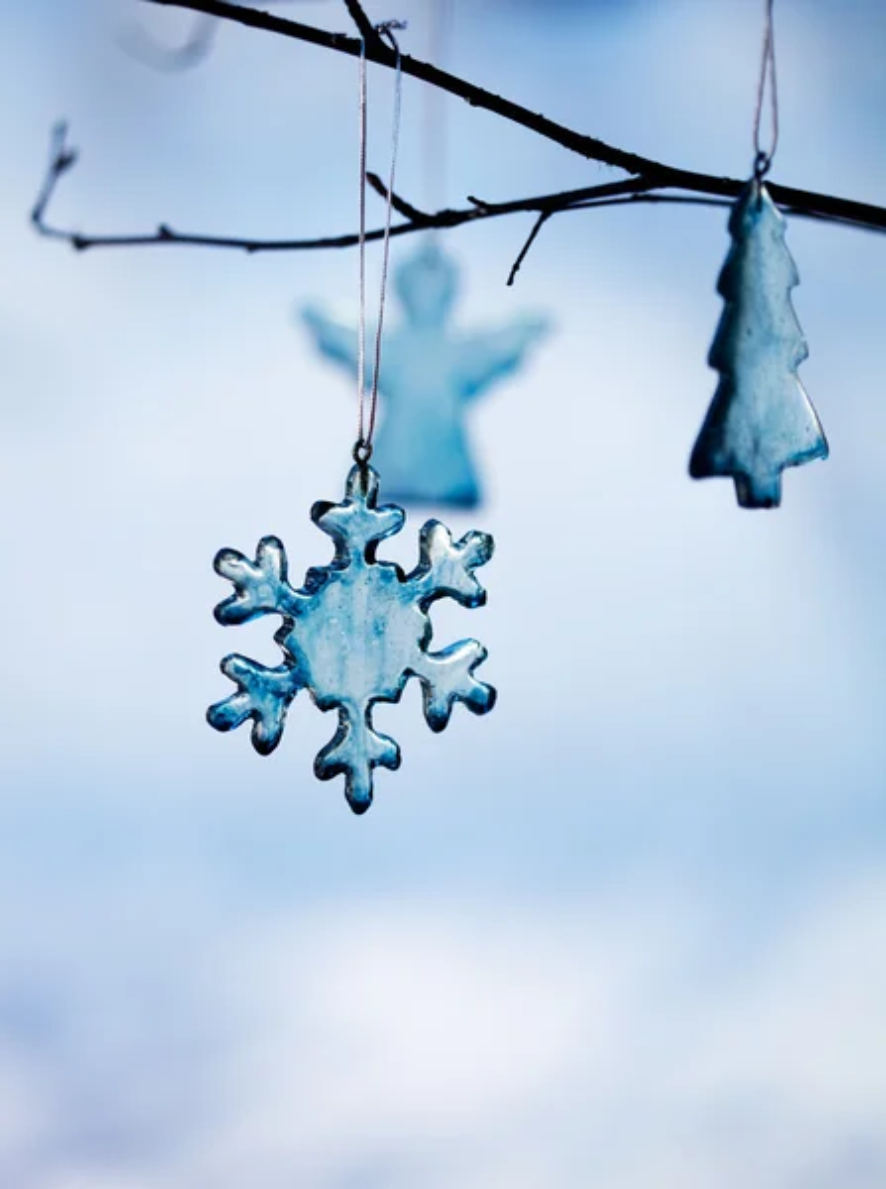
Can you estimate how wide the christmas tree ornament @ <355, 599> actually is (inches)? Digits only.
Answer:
2.2
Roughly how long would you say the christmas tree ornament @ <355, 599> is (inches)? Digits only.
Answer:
6.5
